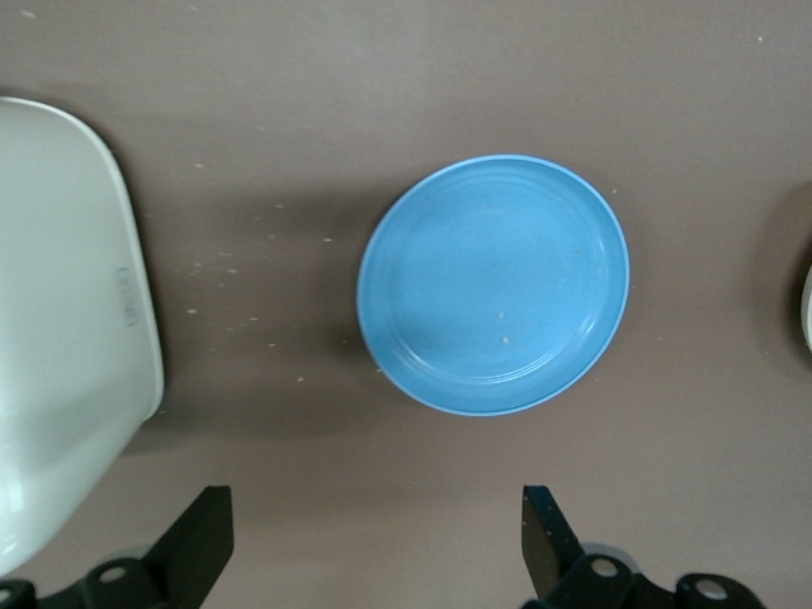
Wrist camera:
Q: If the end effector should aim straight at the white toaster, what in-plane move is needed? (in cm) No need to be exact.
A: 17 cm to the left, then 5 cm up
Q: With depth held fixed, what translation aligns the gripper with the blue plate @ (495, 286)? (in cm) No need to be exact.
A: 7 cm to the right, then 6 cm up
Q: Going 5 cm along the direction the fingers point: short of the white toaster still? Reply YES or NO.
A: YES
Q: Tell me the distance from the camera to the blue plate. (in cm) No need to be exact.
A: 37 cm
